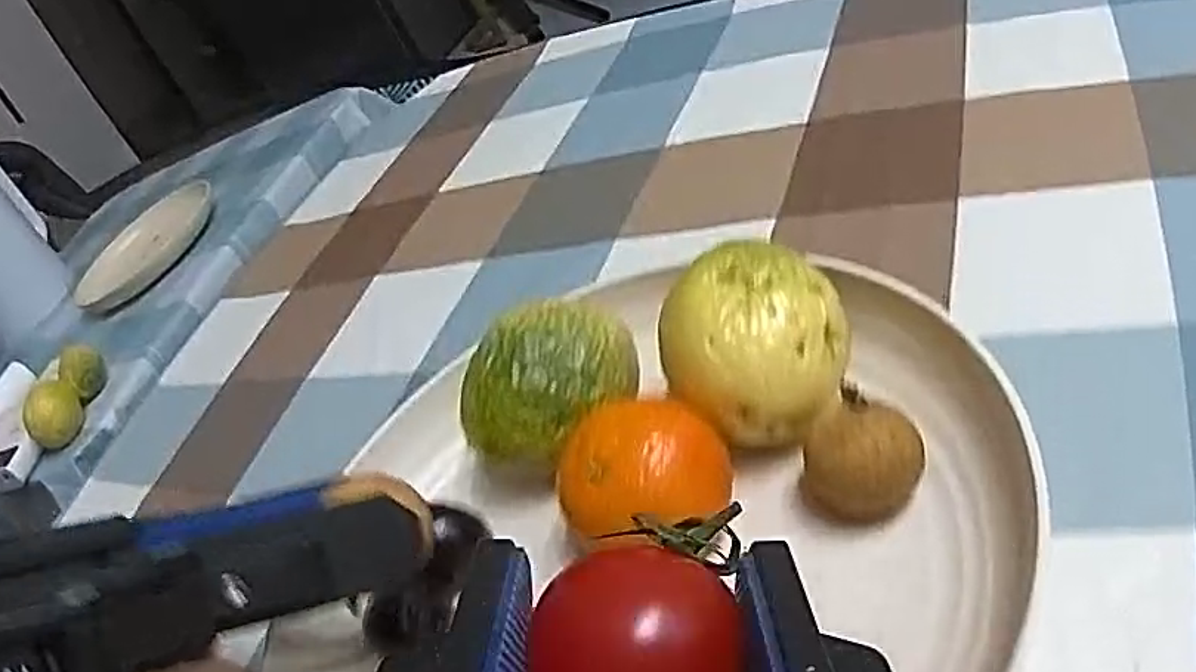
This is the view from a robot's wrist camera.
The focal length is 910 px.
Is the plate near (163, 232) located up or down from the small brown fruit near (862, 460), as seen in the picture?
up
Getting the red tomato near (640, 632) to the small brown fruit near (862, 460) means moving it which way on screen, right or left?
right
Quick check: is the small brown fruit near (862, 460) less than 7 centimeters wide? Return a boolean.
true
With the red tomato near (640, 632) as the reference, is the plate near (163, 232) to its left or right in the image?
left
